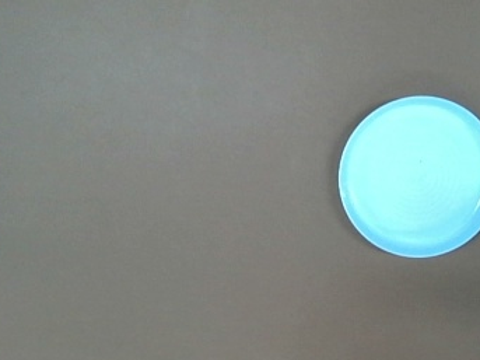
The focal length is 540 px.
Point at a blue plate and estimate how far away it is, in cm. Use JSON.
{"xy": [419, 163], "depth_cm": 63.3}
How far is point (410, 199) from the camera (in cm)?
64.0
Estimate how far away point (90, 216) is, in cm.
67.1
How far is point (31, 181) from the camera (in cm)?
66.8
